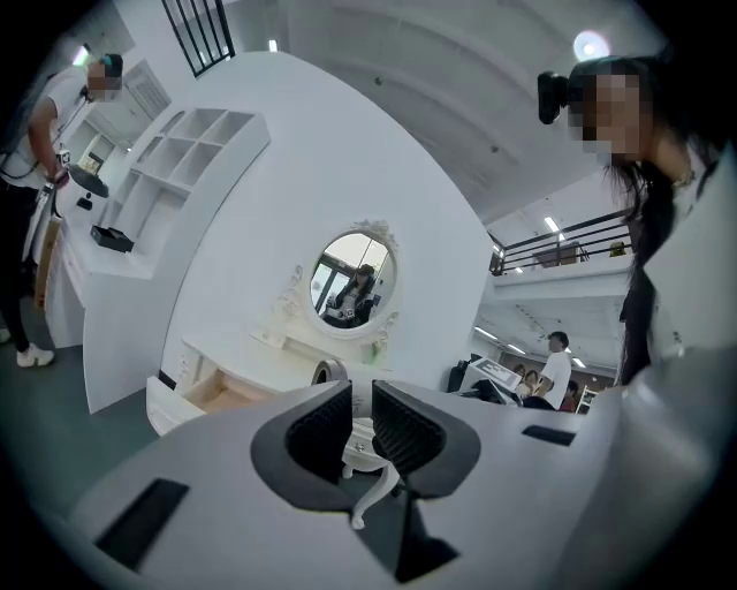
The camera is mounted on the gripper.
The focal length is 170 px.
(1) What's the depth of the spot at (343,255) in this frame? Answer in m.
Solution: 0.941 m
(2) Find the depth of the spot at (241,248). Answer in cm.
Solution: 83.4 cm
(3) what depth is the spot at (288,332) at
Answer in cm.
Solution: 82.6 cm
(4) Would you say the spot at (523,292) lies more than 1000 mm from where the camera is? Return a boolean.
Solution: true
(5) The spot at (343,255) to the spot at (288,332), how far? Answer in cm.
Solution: 50.2 cm
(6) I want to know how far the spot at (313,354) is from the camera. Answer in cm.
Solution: 82.0 cm
